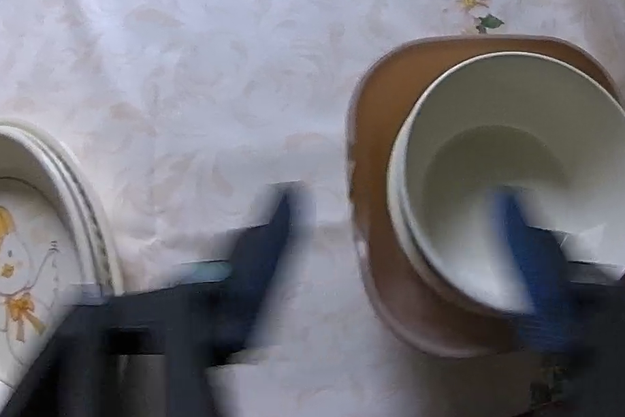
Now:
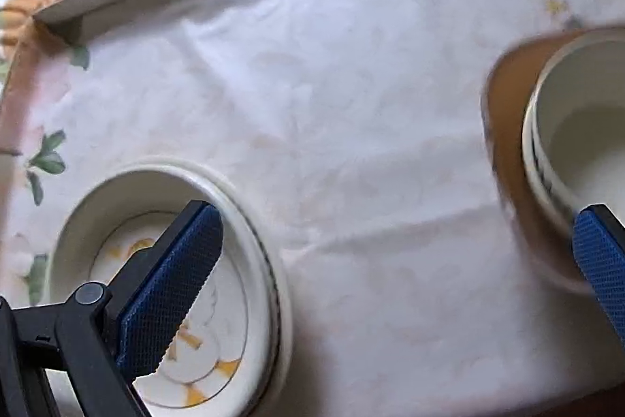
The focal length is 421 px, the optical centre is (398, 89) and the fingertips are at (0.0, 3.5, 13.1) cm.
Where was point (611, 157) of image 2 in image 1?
[498, 192]
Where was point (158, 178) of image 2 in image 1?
[6, 144]
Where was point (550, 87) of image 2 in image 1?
[435, 103]
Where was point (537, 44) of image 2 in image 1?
[434, 46]
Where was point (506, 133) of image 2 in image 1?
[377, 147]
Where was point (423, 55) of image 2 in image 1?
[308, 34]
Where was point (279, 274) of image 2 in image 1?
[115, 268]
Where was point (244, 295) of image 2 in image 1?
[79, 284]
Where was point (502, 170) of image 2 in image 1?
[362, 192]
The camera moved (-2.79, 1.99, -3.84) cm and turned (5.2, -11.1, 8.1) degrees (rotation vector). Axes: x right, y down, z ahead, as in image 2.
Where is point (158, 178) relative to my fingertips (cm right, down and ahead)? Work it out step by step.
Same point in image 1: (6, 144)
Lens distortion: too large to triangulate
Estimated depth ~ 24.1 cm
Right of the camera ~ -15.8 cm
Down from the camera ~ 5.9 cm
Offset = (right, down, depth) - fingertips = (-15.8, 5.9, 24.1) - (0.0, 3.5, 13.1) = (-15.8, 2.4, 11.0) cm
Would the fingertips close on that exact spot? no
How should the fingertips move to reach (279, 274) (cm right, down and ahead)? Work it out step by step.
Same point in image 1: (115, 268)
Lens distortion: too large to triangulate
Estimated depth ~ 22.2 cm
Right of the camera ~ -6.9 cm
Down from the camera ~ 10.8 cm
Offset = (right, down, depth) - fingertips = (-6.9, 10.8, 22.2) - (0.0, 3.5, 13.1) = (-6.9, 7.3, 9.1) cm
Would the fingertips close on that exact spot? no
